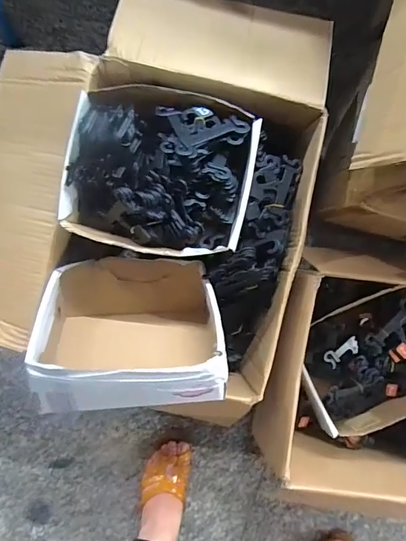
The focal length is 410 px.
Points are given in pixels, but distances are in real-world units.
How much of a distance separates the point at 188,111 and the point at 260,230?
7.81 inches

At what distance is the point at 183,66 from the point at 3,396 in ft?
2.215

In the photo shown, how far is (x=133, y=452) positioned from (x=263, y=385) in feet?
1.203

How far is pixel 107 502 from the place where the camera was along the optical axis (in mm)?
800

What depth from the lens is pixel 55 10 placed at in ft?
2.507

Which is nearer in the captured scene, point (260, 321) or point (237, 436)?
point (260, 321)

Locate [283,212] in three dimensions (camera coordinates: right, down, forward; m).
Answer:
(0.120, -0.087, 0.613)

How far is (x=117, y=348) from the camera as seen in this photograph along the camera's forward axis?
63.4 cm

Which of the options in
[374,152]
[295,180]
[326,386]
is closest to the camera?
[374,152]

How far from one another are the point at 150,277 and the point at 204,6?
403 millimetres

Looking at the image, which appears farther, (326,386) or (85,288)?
(326,386)

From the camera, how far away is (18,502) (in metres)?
0.788

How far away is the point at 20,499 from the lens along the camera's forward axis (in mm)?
788

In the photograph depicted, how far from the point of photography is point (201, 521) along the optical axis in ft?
2.678

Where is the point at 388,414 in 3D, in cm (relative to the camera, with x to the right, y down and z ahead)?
(32.5, 25.2, 71.5)

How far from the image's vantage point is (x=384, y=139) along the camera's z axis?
1.433 feet

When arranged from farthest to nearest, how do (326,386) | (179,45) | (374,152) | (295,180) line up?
1. (326,386)
2. (295,180)
3. (179,45)
4. (374,152)

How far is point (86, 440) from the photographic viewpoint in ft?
2.622

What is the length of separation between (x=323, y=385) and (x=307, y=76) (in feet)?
1.708

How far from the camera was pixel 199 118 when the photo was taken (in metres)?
0.521

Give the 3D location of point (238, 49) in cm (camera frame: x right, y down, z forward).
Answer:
(5.2, -32.1, 59.4)

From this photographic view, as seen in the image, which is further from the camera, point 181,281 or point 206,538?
point 206,538

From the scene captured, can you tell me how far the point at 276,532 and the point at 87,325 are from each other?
1.950 ft
